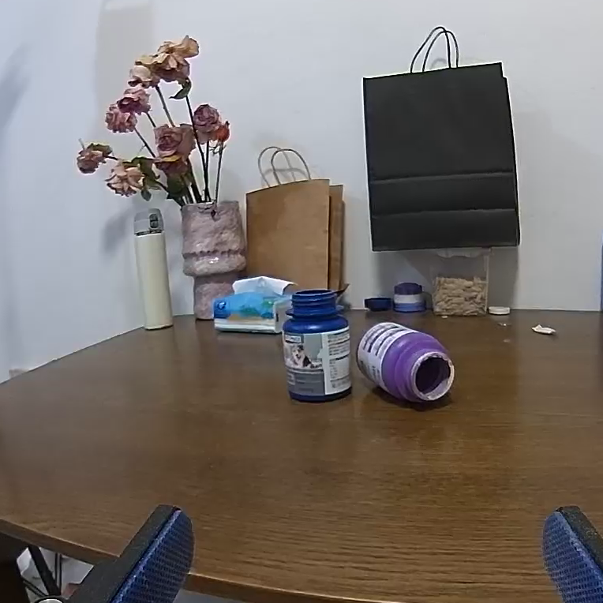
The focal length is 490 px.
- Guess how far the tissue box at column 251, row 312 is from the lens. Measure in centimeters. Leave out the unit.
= 76
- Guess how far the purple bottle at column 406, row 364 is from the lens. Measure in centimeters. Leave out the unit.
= 40
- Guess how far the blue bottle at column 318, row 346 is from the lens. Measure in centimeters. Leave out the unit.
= 43
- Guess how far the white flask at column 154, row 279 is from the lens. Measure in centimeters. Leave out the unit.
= 86
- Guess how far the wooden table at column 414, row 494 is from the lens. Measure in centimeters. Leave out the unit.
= 29
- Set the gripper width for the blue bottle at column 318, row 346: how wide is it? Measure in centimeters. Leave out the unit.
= 6
